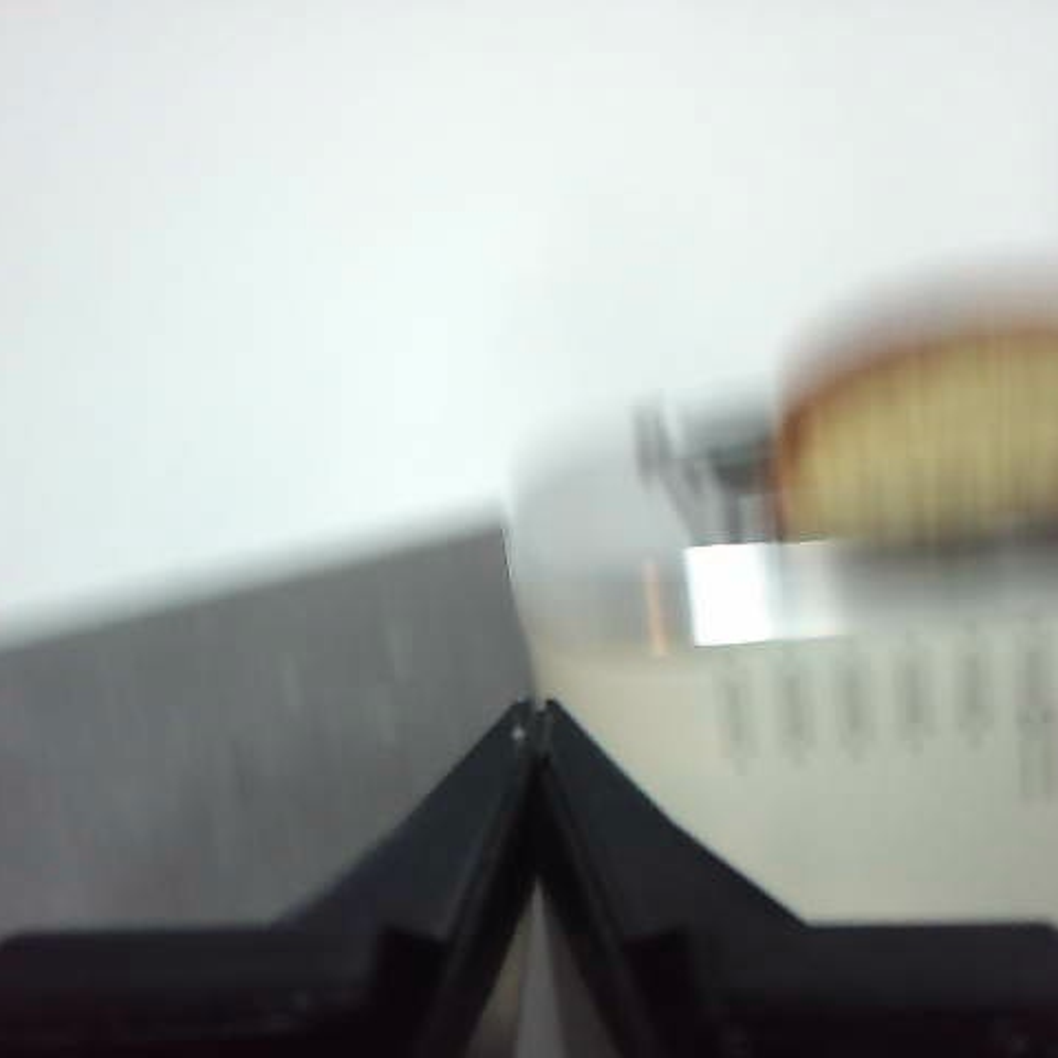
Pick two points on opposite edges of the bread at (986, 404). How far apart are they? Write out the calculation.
Actual size: about 4.7 cm
Opposite edges: (976, 325), (1002, 526)
Apparent size = sqrt((1002 - 976)^2 + (526 - 325)^2) = 203 px
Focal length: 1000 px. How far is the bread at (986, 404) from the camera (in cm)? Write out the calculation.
Distance from the camera = focal length * actual size / apparent size = 1000 * 4.7 / 203 = 23.2 cm
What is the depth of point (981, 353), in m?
0.233
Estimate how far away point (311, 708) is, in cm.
56.2
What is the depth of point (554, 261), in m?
0.708
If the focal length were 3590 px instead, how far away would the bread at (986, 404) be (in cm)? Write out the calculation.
Distance from the camera = focal length * actual size / apparent size = 3590 * 4.7 / 203 = 83.1 cm
